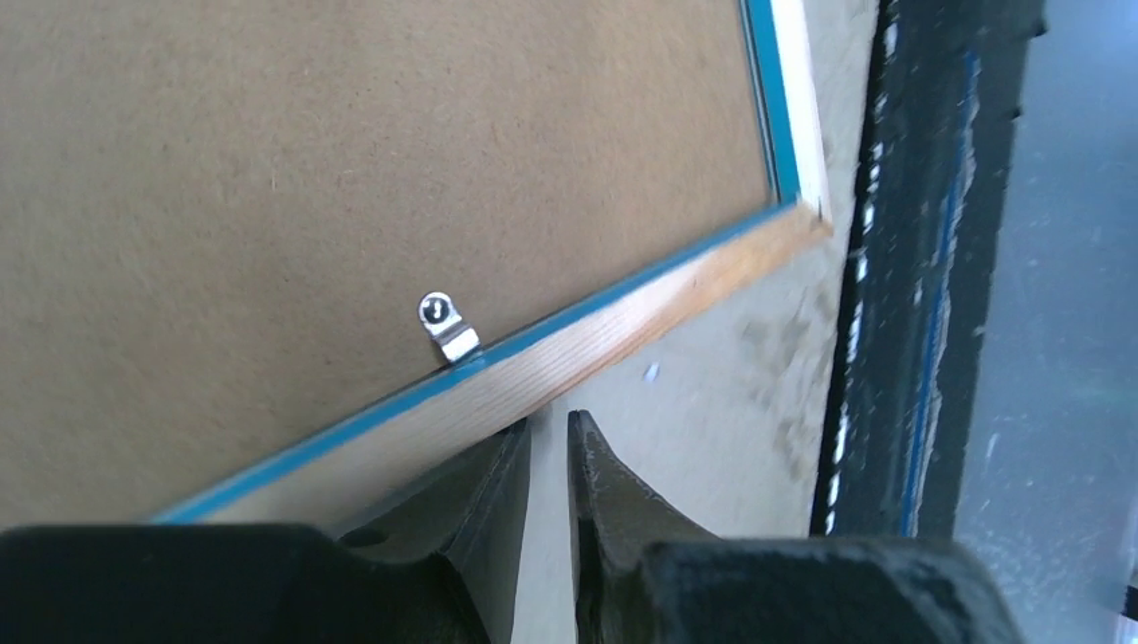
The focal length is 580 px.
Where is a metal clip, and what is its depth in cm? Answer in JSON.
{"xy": [452, 334], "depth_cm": 14.2}
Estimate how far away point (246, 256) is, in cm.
11.5
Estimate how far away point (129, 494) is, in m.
0.11
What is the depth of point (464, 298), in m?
0.14
